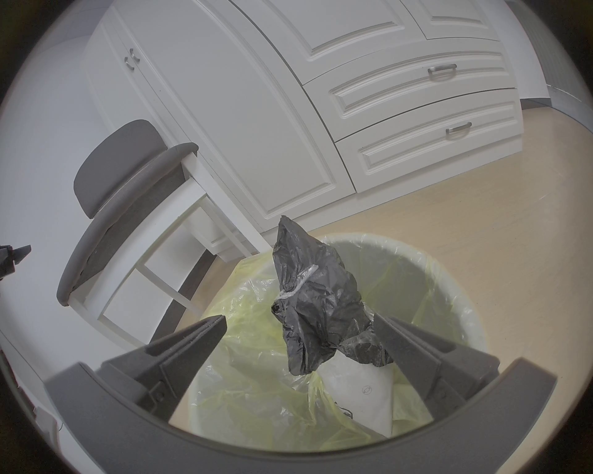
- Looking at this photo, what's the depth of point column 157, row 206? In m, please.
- It's roughly 0.20 m from the lens.
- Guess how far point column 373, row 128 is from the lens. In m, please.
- That's 0.37 m.
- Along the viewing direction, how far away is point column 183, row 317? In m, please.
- It's 0.71 m away.
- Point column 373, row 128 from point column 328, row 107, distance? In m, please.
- roughly 0.14 m
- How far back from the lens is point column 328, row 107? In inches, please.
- Depth: 14 in.
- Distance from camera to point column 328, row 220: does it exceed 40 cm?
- yes
